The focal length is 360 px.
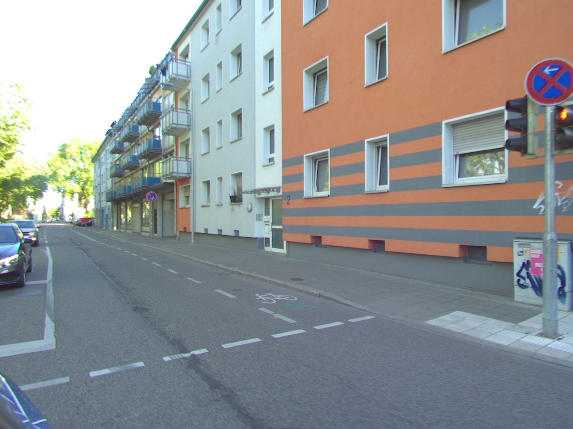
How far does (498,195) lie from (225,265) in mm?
8227

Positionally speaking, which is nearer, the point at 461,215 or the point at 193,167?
the point at 461,215

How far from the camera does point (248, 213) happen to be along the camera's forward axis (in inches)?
588

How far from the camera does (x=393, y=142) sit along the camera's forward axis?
8584mm

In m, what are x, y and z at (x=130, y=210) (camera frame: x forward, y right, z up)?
(40.64, -17.56, 0.49)

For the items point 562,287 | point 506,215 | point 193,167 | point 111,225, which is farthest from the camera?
point 111,225

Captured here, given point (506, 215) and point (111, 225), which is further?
point (111, 225)

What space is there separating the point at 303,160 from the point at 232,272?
13.5ft

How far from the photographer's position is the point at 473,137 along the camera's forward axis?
721 centimetres

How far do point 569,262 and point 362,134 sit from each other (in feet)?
17.7

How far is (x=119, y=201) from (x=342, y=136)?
1348 inches

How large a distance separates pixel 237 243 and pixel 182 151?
9.65m

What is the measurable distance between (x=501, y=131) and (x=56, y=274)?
11.9 m

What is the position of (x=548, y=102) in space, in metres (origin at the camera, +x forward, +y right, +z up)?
(4.53, 3.38, 1.40)

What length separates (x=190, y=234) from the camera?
71.1ft

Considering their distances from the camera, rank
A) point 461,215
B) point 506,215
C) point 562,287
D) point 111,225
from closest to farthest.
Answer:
point 562,287 → point 506,215 → point 461,215 → point 111,225

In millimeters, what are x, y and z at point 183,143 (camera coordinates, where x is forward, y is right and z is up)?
(22513, -6430, 4323)

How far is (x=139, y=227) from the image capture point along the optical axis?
1355 inches

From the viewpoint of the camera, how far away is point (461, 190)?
711 cm

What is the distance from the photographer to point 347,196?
995 cm

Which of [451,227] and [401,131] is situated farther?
[401,131]

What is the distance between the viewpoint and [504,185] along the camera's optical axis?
645 cm

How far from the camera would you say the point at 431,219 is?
7721 mm
